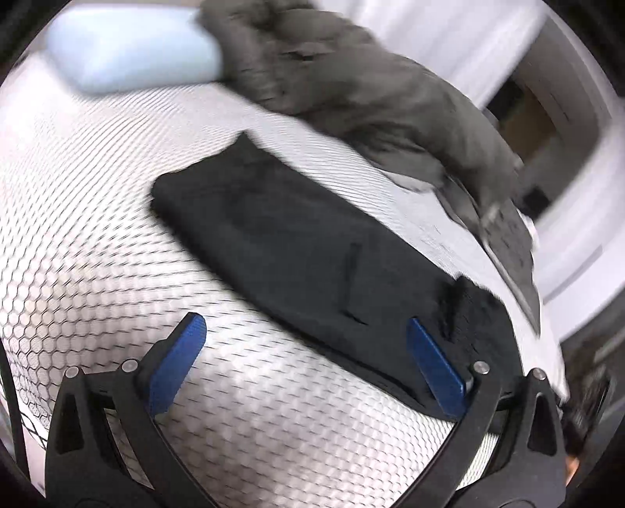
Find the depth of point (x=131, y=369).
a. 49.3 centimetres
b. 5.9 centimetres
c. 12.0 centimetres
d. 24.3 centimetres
b. 5.9 centimetres
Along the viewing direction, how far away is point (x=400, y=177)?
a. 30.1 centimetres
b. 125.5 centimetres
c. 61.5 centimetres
c. 61.5 centimetres
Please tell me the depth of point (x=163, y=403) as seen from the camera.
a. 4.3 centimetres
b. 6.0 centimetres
b. 6.0 centimetres
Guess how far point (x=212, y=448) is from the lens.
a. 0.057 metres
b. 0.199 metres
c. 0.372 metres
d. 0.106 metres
d. 0.106 metres
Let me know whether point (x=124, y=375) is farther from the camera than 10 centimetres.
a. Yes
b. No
b. No
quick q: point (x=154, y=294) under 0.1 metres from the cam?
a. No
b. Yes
a. No
